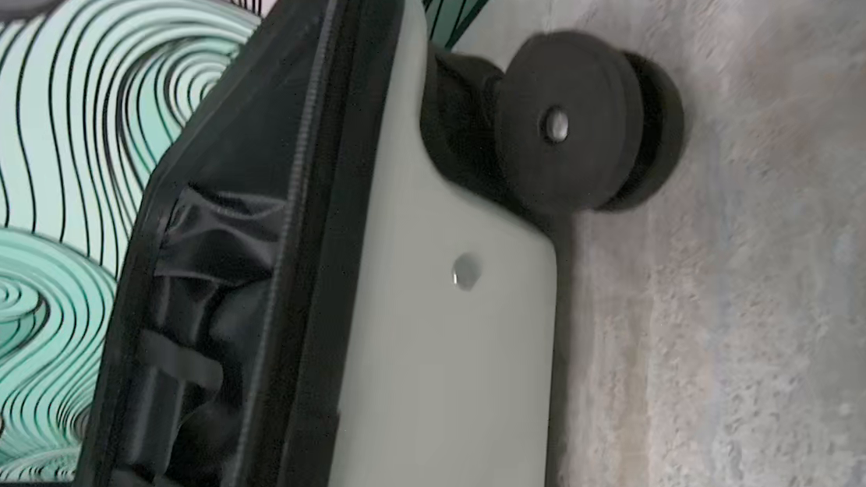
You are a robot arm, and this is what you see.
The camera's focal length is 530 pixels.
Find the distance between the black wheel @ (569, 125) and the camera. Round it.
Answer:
Approximately 7 in.
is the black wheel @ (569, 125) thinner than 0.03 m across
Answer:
nope
